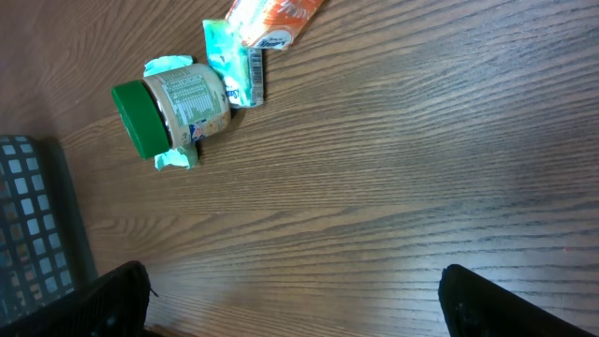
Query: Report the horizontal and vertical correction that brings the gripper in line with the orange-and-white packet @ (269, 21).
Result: 2 cm left / 8 cm up
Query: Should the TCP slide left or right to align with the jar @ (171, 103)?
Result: left
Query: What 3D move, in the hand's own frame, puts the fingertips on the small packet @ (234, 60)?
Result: 5 cm left / 5 cm up / 20 cm forward
